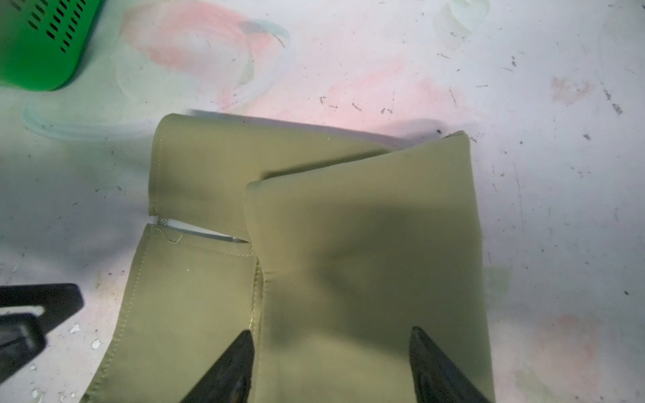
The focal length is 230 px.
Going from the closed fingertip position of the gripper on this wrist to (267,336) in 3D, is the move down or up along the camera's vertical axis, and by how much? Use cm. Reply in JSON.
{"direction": "down", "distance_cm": 2.7}

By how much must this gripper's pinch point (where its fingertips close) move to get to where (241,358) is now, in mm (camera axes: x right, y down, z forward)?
(-30, 0, -14)

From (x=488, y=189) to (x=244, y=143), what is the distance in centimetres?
19.1

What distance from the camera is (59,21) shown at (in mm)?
204

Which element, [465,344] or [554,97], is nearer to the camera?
[465,344]

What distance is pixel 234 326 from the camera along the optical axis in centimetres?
16.9

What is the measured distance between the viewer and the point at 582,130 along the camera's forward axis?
17.4 centimetres

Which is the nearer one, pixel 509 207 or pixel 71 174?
pixel 509 207

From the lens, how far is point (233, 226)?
0.591 feet

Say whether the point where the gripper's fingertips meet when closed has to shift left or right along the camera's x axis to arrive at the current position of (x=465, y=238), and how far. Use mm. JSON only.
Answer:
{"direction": "right", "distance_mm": 86}

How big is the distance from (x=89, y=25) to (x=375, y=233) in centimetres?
34.6

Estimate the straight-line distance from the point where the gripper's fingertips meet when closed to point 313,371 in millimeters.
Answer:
61

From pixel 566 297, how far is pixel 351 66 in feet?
0.76

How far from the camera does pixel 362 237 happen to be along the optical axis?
0.479 ft

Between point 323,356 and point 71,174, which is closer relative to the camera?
point 323,356

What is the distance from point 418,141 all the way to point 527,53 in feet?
0.38

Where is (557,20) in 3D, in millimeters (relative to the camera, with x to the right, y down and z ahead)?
(198, -148, 192)

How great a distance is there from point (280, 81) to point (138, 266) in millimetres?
191

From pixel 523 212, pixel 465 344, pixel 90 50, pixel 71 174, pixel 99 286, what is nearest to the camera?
pixel 465 344

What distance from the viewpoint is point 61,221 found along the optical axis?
0.674 ft

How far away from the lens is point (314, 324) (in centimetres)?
14.3

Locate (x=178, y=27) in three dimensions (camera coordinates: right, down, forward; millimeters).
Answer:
(-149, -172, 231)

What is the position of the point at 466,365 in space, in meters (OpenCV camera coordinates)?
(0.081, 0.084, 0.129)

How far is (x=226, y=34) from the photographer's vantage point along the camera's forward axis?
0.22 meters

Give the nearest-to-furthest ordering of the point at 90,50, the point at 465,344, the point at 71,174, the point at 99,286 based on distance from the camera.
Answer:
the point at 465,344 → the point at 99,286 → the point at 71,174 → the point at 90,50

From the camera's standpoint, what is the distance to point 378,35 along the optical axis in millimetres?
207
